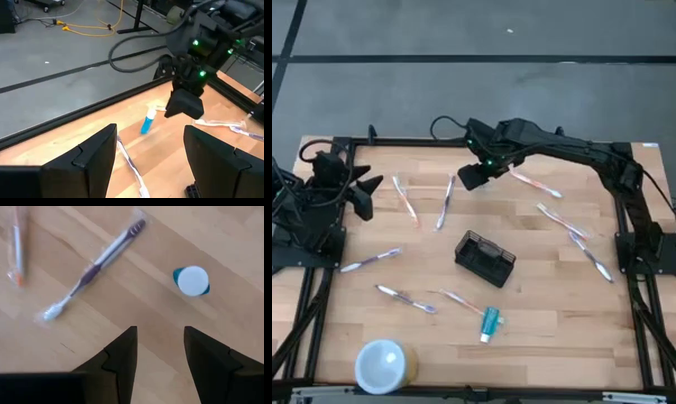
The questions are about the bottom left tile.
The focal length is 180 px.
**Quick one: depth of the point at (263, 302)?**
Somewhere near 0.193 meters.

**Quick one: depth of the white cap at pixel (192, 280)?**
Somewhere near 0.129 meters.

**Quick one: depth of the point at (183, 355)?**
Somewhere near 0.225 meters.

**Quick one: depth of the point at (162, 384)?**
Somewhere near 0.237 meters.

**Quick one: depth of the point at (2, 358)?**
Somewhere near 0.300 meters.

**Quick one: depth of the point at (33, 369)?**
Somewhere near 0.288 meters.

